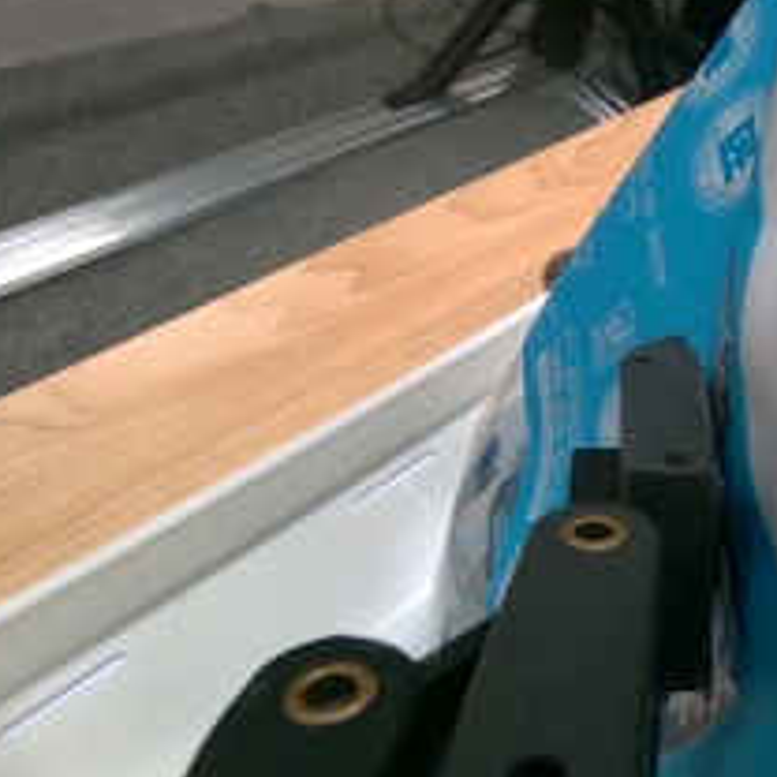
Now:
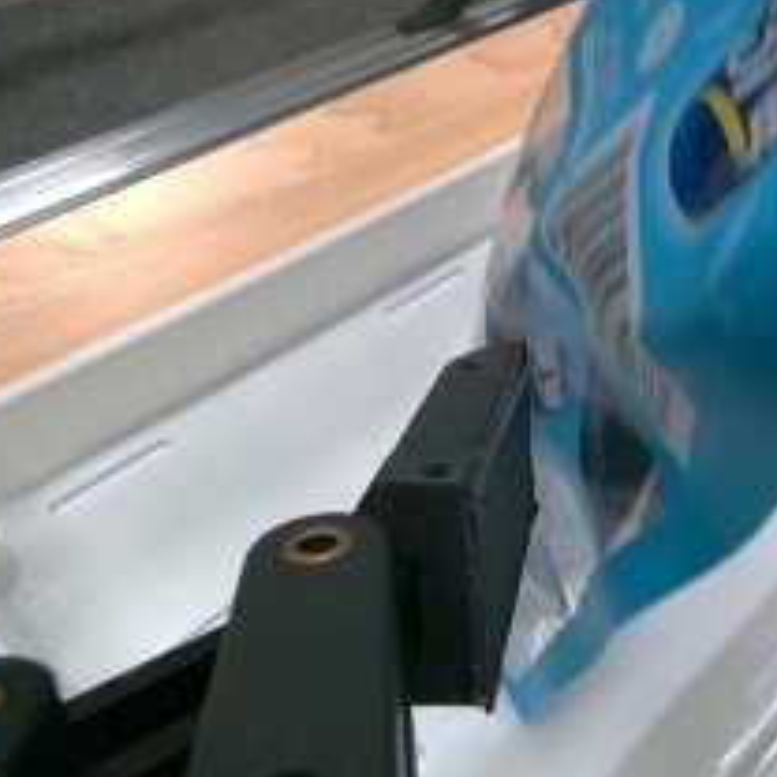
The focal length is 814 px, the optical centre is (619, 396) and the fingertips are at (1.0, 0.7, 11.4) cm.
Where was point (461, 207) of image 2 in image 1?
[434, 394]
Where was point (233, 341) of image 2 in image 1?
[197, 548]
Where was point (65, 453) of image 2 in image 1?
[14, 675]
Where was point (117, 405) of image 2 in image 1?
[73, 623]
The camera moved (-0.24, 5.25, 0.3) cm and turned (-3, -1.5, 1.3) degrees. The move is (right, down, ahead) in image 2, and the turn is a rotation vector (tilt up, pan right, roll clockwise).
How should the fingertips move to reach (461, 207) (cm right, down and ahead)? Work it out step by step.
Same point in image 1: (434, 394)
Lens distortion: small
Corrected for the turn = (434, 394) rotated by (3, 1.5, -1.3) degrees = (456, 355)
Parallax in y = 355 - 207 = 148 px
Pixels from centre = 355 - 396 = -41 px
Depth = (focal length × move down - pixels from centre × move ahead) / parallax = (814 × 5.25 - (-41) × 0.3) / 148 = (4273.5 - (-12.3)) / 148 = 4285.8 / 148 = 29.0 cm
Right of the camera = (x - centre x) × depth / focal length = (461 - 619) × 29.0 / 814 = -5.6 cm
Down from the camera = (y - centre y) × depth / focal length = (207 - 396) × 29.0 / 814 = -6.7 cm
From the fingertips = (right, down, depth) - fingertips = (-5.6, -6.7, 29.0) - (1.0, 0.7, 11.4) = (-6.6, -7.4, 17.6) cm
Between the fingers? no
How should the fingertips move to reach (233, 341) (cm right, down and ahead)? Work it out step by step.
Same point in image 1: (197, 548)
Lens distortion: small
Corrected for the turn = (197, 548) rotated by (3, 1.5, -1.3) degrees = (230, 512)
Parallax in y = 512 - 341 = 171 px
Pixels from centre = 512 - 396 = 116 px
Depth = (focal length × move down - pixels from centre × move ahead) / parallax = (814 × 5.25 - 116 × 0.3) / 171 = (4273.5 - 34.8) / 171 = 4238.7 / 171 = 24.8 cm
Right of the camera = (x - centre x) × depth / focal length = (233 - 619) × 24.8 / 814 = -11.8 cm
Down from the camera = (y - centre y) × depth / focal length = (341 - 396) × 24.8 / 814 = -1.7 cm
From the fingertips = (right, down, depth) - fingertips = (-11.8, -1.7, 24.8) - (1.0, 0.7, 11.4) = (-12.8, -2.4, 13.4) cm
Between the fingers? no
